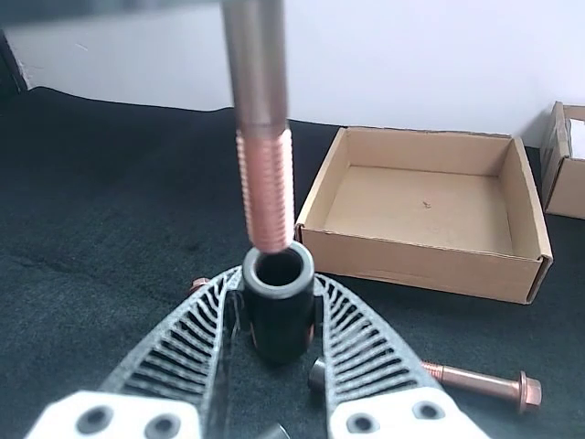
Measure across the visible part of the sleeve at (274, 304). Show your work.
True size ~ 2.0 cm
Edges: (244, 304), (314, 304)
Apparent size = 314 - 244 = 70 px
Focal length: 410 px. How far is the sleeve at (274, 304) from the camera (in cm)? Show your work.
Distance from the camera = focal length * true size / apparent size = 410 * 2.0 / 70 = 11.7 cm
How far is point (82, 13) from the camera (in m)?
0.530
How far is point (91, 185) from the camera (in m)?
0.421
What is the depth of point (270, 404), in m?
0.232
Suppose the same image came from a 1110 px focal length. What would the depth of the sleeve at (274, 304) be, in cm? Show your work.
Distance from the camera = focal length * true size / apparent size = 1110 * 2.0 / 70 = 31.7 cm
